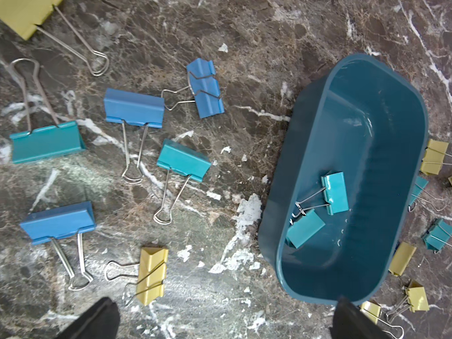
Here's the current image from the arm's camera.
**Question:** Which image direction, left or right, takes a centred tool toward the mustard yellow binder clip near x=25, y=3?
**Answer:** left

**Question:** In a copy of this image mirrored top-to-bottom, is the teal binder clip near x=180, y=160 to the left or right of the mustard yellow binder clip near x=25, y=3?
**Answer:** right

